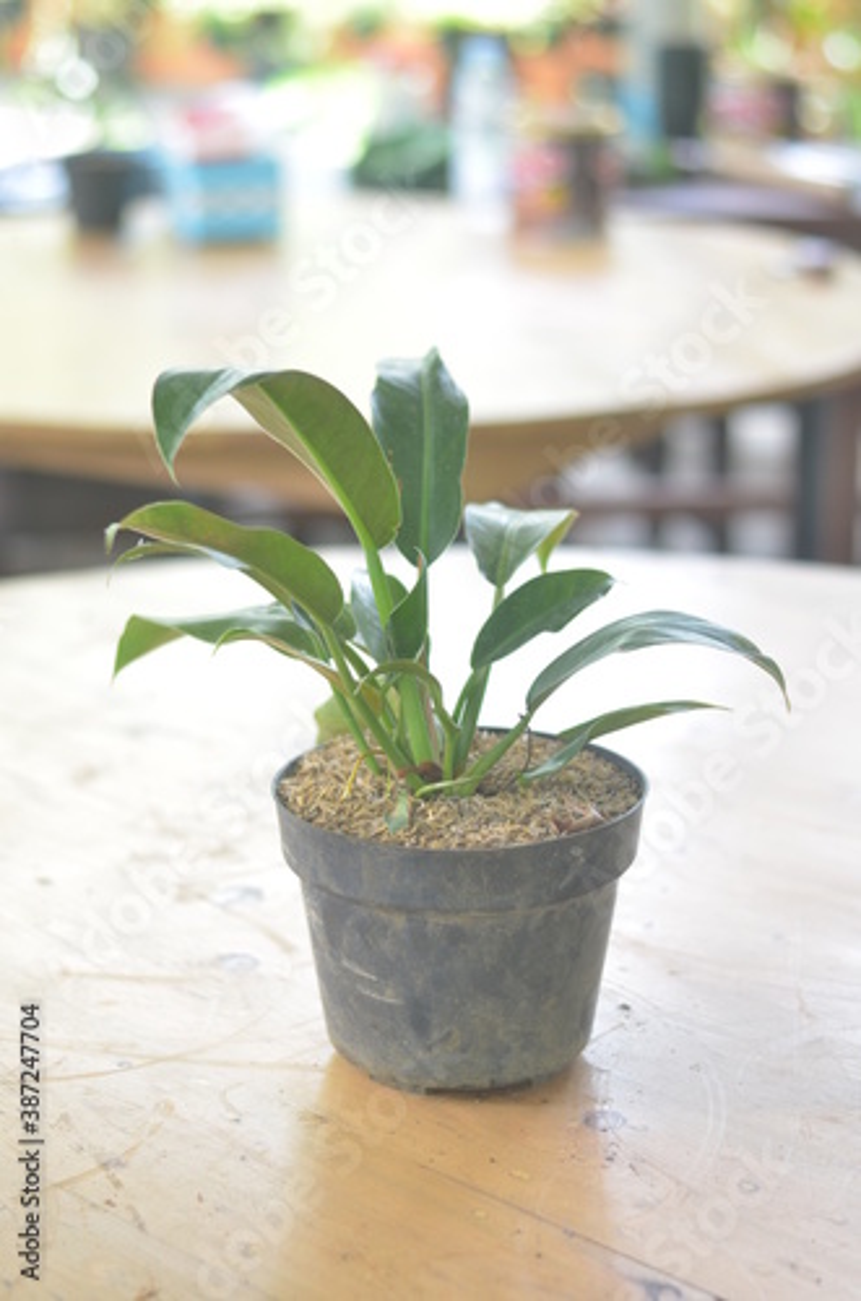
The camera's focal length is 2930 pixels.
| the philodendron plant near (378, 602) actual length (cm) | 27.6 |
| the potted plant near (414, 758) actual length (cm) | 29.4 |
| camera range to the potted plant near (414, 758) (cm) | 120.5 |
